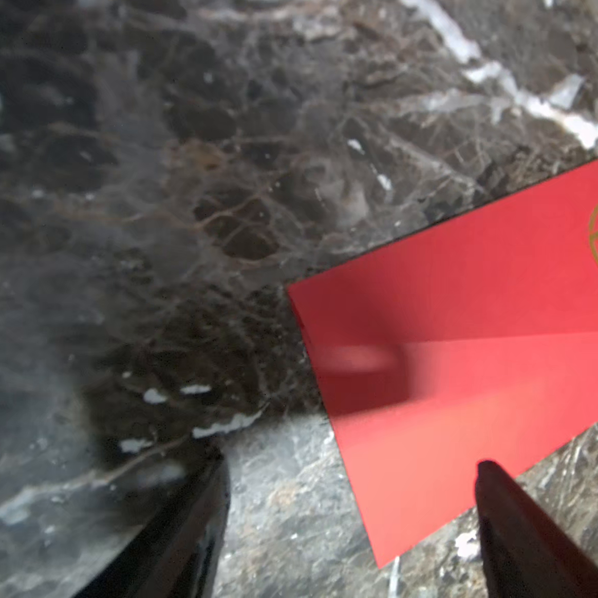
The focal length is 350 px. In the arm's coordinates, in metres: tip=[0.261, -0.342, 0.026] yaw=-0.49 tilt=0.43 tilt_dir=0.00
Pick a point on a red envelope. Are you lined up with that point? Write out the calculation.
Red envelope: pixel (493, 331)
Spot straight below the gripper: (326, 443)
Offset right in the image ≈ 0.060 m
Offset up in the image ≈ 0.025 m
Image right, in the arm's axes = (cos(yaw), sin(yaw)) = (cos(-0.49), sin(-0.49)) = (0.882, -0.471)
Image up, in the arm's axes = (-sin(yaw), cos(yaw)) = (0.471, 0.882)
Move = offset right × image right + offset up × image up = 0.060 × (0.882, -0.471) + 0.025 × (0.471, 0.882) = (0.065, -0.006) m
New position = tip + move = (0.261, -0.342) + (0.065, -0.006) = (0.326, -0.348) m
Length of the move = √(0.065² + (-0.006)²) = 0.065 m
Lined up (within 0.02 m)? 0.065 ≥ 0.02, so no
